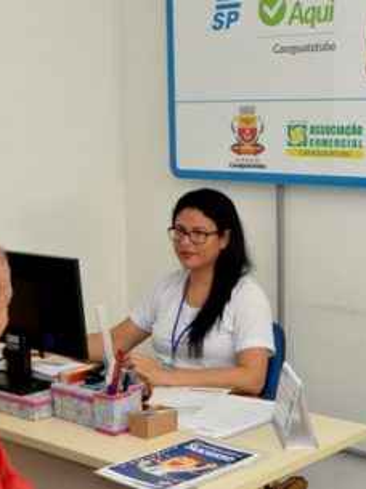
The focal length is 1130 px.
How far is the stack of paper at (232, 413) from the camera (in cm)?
280.3
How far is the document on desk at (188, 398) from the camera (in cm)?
295.5
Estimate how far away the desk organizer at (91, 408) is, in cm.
273.0
